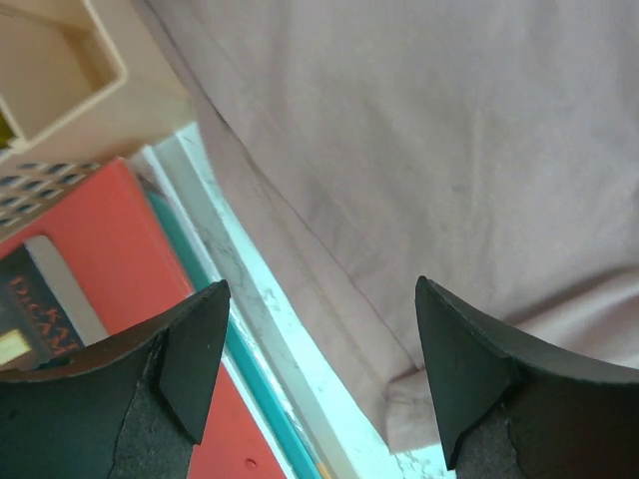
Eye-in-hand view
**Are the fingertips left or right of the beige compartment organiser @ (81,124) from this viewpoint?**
Right

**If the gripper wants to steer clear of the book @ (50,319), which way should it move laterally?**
Right

